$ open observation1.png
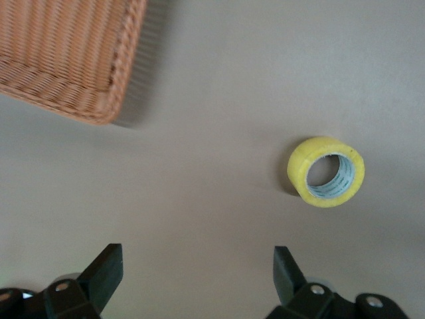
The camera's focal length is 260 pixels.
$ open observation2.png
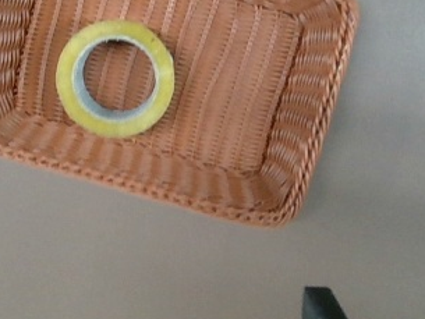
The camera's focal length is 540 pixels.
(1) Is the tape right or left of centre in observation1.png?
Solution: right
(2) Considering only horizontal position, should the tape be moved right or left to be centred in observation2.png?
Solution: right
